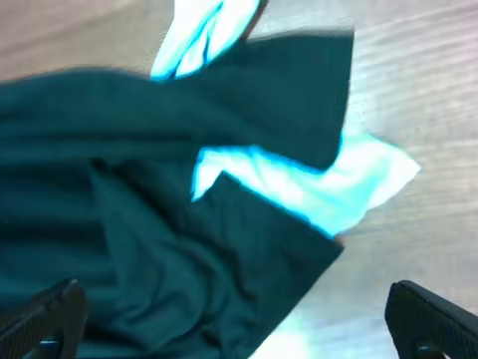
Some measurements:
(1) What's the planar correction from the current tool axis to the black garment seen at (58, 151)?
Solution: Left: 211 mm, down: 57 mm.
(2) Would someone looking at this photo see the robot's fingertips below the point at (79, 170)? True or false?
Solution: True.
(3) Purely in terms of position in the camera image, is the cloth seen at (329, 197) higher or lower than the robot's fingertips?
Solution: Higher.
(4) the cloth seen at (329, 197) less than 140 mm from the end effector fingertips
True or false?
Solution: False.
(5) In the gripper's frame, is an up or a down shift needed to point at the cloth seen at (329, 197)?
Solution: Down.
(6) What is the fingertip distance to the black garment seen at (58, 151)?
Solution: Roughly 358 mm.
